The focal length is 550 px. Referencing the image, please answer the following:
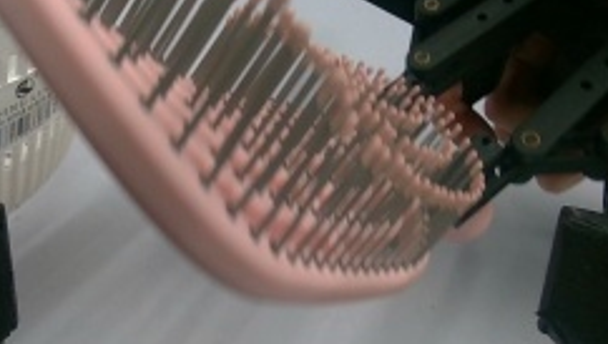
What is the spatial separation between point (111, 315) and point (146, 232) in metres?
0.045

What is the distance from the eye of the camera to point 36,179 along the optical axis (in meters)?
0.214

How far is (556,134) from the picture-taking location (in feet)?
0.527

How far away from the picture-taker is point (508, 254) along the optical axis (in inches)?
12.72

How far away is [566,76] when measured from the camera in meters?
0.205

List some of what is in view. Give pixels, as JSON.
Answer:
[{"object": "hairbrush", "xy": [249, 139]}]

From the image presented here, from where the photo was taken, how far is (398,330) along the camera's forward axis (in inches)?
9.91

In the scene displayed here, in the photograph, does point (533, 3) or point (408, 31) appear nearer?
point (533, 3)

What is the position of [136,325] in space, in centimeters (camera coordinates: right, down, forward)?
(-6.4, 5.9, 20.1)

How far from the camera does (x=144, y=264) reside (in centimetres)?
22.1

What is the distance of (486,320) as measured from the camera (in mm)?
279

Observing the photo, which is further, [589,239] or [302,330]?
[302,330]

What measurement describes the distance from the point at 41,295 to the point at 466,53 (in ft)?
0.565

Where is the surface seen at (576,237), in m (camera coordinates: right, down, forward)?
(0.040, 0.010, 0.086)

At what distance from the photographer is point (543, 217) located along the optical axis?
36.5 centimetres

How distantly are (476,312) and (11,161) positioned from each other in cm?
22.4

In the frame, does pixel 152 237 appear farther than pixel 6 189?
Yes

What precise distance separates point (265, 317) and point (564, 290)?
15.6cm
